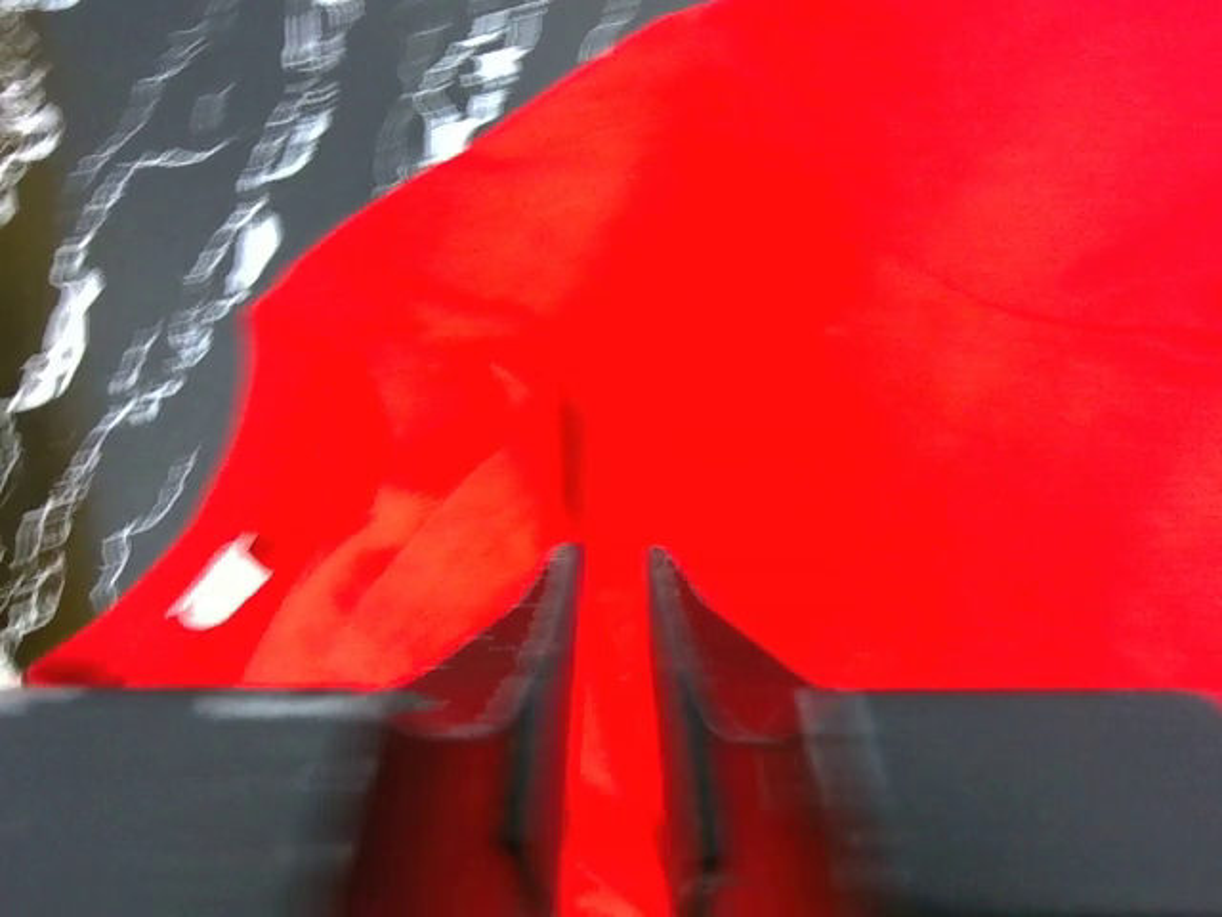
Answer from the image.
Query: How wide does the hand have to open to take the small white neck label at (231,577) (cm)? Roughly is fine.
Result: 2 cm
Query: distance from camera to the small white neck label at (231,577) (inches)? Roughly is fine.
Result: 10 in
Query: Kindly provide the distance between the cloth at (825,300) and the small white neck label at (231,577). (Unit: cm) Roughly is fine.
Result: 22 cm
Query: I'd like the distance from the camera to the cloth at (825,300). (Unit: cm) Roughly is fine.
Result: 24 cm
